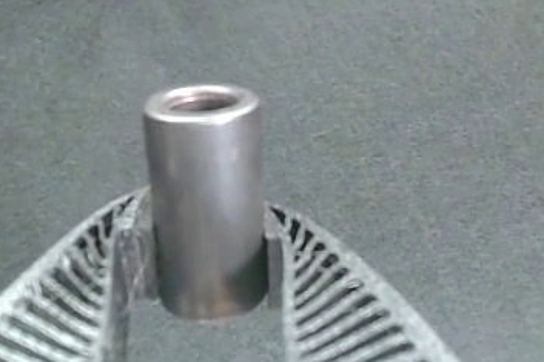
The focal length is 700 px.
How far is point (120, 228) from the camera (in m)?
0.114
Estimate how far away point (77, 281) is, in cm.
10.3
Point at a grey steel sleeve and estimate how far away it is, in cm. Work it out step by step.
Location: (201, 185)
Edges: (200, 85), (211, 317)
Apparent size = sqrt((211 - 200)^2 + (317 - 85)^2) = 232 px
Actual size: about 3.9 cm
Depth = focal length * actual size / apparent size = 700 * 3.9 / 232 = 11.8 cm
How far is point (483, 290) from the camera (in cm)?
22.8
